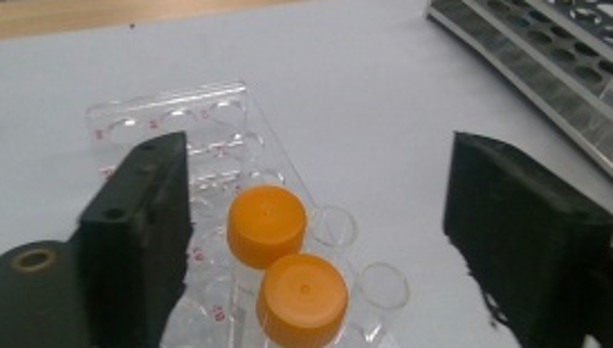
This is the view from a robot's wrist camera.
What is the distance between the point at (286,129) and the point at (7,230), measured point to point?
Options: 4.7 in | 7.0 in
7.0 in
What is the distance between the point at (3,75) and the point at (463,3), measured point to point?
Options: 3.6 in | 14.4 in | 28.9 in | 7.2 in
14.4 in
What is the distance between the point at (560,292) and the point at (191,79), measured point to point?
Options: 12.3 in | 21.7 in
12.3 in
